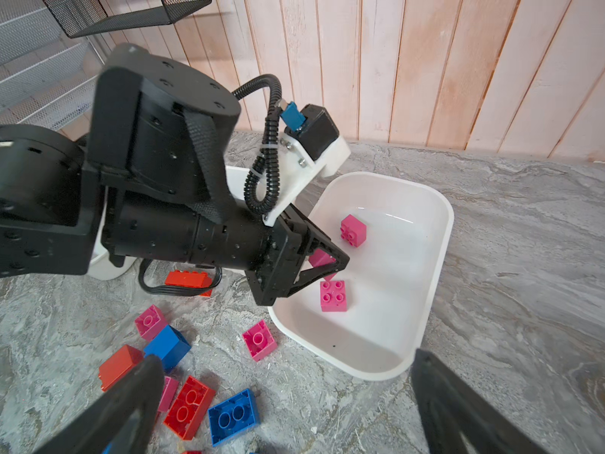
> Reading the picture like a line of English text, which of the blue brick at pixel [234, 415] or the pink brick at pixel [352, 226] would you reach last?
The pink brick.
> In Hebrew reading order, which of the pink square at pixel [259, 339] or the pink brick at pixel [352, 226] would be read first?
The pink brick.
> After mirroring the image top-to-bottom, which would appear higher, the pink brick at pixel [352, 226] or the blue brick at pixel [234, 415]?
The blue brick.
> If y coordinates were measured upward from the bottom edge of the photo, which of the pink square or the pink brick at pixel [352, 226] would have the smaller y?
The pink square.
